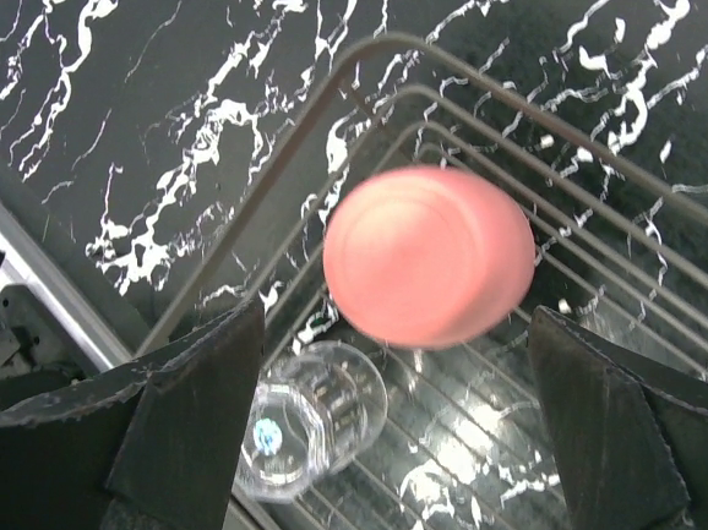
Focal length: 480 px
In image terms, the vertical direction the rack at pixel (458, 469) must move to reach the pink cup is up.
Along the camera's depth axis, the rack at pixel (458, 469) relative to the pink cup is farther.
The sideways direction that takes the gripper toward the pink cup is right.
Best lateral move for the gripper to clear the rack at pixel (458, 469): left.
